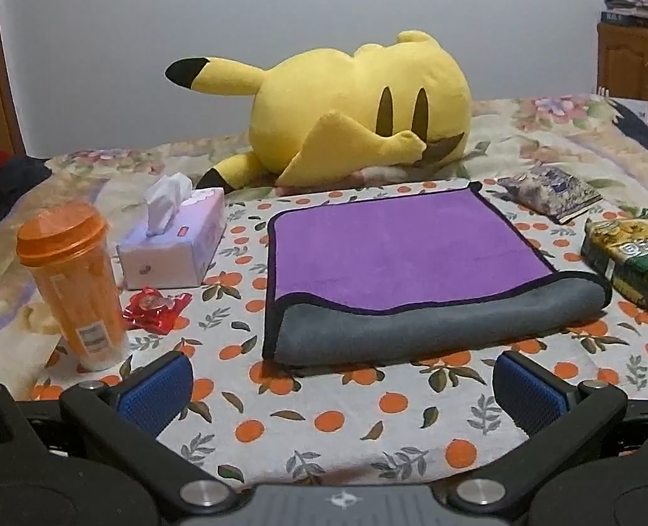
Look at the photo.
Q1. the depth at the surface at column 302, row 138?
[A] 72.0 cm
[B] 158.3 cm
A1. A

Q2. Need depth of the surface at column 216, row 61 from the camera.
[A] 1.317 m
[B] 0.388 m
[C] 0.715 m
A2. C

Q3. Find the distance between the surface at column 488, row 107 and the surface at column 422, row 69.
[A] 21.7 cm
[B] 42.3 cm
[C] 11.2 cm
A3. B

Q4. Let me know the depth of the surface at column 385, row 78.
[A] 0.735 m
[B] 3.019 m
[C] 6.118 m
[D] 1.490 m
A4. A

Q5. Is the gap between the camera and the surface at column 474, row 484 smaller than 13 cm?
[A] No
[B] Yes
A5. B

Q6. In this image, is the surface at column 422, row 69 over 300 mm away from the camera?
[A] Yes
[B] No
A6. A

